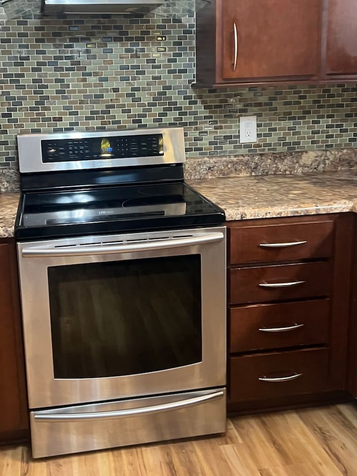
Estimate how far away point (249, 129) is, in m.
2.275
